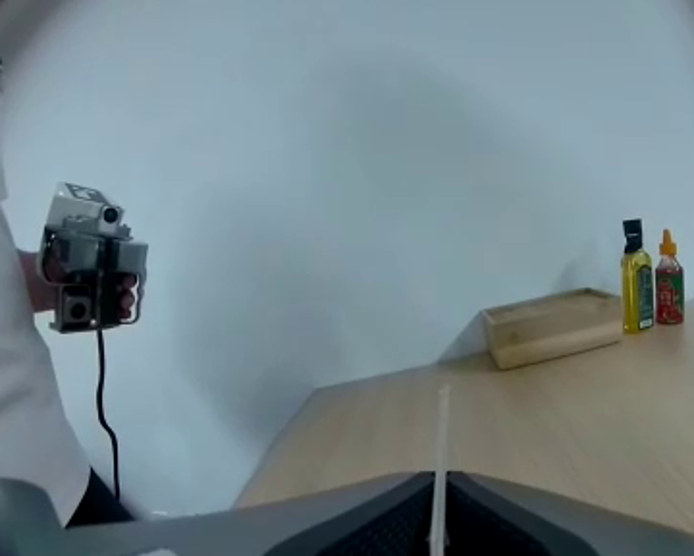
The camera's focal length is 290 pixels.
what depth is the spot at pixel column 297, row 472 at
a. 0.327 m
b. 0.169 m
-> a.
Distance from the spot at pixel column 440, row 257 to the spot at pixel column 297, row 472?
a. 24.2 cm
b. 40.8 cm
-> b.
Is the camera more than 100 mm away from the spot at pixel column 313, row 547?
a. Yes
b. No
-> b.
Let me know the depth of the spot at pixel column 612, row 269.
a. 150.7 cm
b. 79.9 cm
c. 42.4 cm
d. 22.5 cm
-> c.
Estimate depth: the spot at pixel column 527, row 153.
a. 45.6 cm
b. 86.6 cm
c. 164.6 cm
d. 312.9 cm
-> a.
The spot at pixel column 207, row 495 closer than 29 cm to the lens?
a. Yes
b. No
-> b.
